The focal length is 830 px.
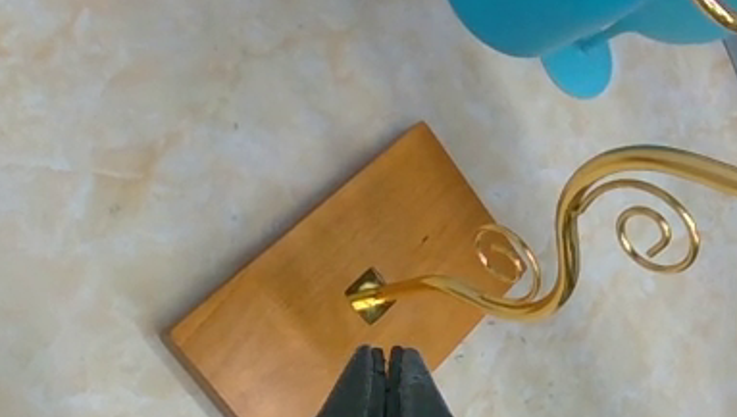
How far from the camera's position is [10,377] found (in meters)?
0.400

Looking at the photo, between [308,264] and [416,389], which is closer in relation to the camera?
[416,389]

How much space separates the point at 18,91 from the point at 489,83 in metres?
0.310

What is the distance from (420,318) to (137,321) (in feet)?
0.543

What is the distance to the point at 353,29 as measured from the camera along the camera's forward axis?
0.545 metres

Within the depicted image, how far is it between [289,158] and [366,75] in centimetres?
8.3

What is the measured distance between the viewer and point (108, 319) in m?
0.429

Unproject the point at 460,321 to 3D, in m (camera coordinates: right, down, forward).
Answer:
(0.057, 0.071, 0.512)

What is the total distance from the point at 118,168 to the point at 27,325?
95 millimetres

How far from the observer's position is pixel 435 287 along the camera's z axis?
1.415ft

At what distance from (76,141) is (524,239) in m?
0.299

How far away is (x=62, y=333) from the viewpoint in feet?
1.367

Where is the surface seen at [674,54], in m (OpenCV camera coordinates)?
(0.258, -0.129, 0.701)

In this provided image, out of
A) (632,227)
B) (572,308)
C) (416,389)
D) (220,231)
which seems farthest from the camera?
(632,227)

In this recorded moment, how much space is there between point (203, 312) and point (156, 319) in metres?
0.026

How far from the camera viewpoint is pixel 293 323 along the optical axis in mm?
458

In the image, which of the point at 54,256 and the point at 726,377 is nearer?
the point at 54,256

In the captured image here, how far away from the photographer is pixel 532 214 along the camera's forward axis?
585mm

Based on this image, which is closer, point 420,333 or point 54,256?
point 54,256

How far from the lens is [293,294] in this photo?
1.515 ft

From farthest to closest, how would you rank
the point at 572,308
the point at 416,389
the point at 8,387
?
the point at 572,308 → the point at 8,387 → the point at 416,389

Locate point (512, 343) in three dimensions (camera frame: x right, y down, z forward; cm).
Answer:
(9.7, 9.1, 55.1)

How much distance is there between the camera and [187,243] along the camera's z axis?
459 millimetres
